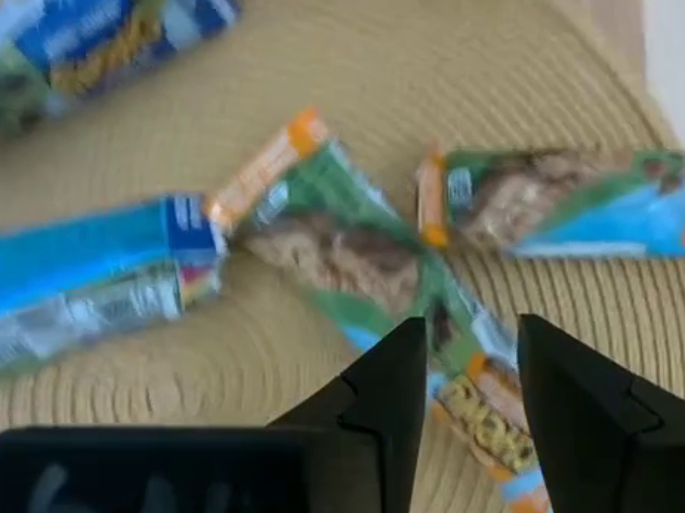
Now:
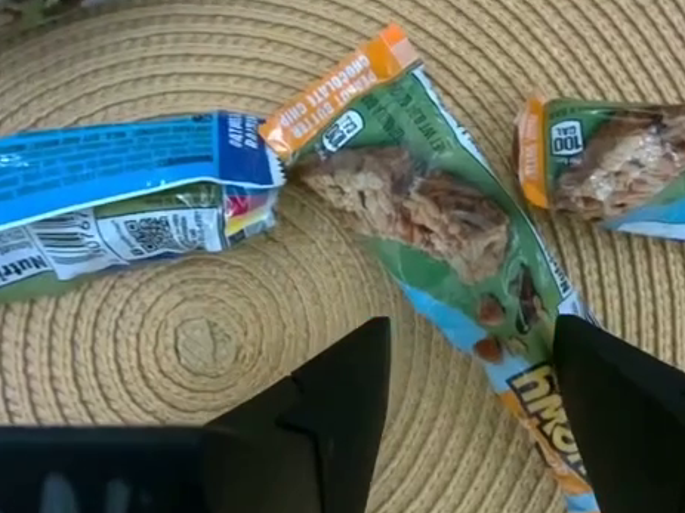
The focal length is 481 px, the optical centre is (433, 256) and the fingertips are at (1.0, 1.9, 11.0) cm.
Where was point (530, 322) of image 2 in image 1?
[444, 342]
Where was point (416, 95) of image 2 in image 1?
[331, 165]
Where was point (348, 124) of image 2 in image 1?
[276, 195]
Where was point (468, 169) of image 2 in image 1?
[381, 221]
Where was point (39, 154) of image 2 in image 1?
[12, 251]
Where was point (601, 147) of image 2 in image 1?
[488, 190]
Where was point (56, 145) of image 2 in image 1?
[28, 241]
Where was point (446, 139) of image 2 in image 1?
[359, 199]
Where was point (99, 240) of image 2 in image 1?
[71, 318]
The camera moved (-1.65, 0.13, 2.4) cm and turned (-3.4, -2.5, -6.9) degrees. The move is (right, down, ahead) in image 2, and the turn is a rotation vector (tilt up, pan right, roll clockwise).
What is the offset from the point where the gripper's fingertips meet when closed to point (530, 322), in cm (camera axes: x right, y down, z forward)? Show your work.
Match in image 1: (444, 342)
Lens distortion: small
Corrected for the turn = (444, 342) rotated by (3.4, 2.5, 6.9) degrees = (456, 315)
Shift in x = 456 - 530 = -74 px
Pixels from centre = 456 - 433 = 23 px
Depth = (focal length * move right - pixels from centre * move ahead) / shift = (481 * (-1.65) - 23 * 2.4) / (-74) = (-793.65 - 55.2) / (-74) = -848.85 / (-74) = 11.5 cm
Right of the camera = (x - centre x) * depth / focal length = (530 - 433) * 11.5 / 481 = 2.3 cm
Down from the camera = (y - centre y) * depth / focal length = (322 - 256) * 11.5 / 481 = 1.6 cm
Offset = (right, down, depth) - fingertips = (2.3, 1.6, 11.5) - (1.0, 1.9, 11.0) = (1.3, -0.3, 0.5) cm
Between the fingers? maybe
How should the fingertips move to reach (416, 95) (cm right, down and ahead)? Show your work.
Match in image 1: (331, 165)
Lens distortion: small
Corrected for the turn = (331, 165) rotated by (3.4, 2.5, 6.9) degrees = (365, 125)
Shift in x = 365 - 416 = -51 px
Pixels from centre = 365 - 433 = -68 px
Depth = (focal length * move right - pixels from centre * move ahead) / shift = (481 * (-1.65) - (-68) * 2.4) / (-51) = (-793.65 - (-163.2)) / (-51) = -630.45 / (-51) = 12.4 cm
Right of the camera = (x - centre x) * depth / focal length = (416 - 433) * 12.4 / 481 = -0.4 cm
Down from the camera = (y - centre y) * depth / focal length = (95 - 256) * 12.4 / 481 = -4.2 cm
Offset = (right, down, depth) - fingertips = (-0.4, -4.2, 12.4) - (1.0, 1.9, 11.0) = (-1.4, -6.1, 1.4) cm
Between the fingers? no
